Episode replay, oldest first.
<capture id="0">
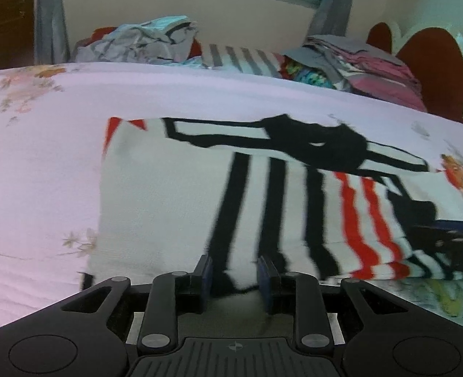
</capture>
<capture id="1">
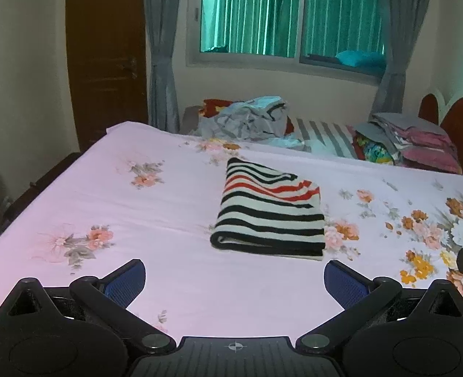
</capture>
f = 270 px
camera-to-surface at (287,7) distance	178.0 cm
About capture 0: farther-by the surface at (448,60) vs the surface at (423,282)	71.8 cm
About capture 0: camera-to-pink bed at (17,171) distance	21.8 cm
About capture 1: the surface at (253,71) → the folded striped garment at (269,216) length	171.7 cm
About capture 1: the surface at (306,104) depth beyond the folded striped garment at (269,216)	150.7 cm
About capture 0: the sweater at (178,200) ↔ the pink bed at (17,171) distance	18.1 cm
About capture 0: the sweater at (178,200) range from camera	21.8 cm
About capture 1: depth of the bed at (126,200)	59.4 cm
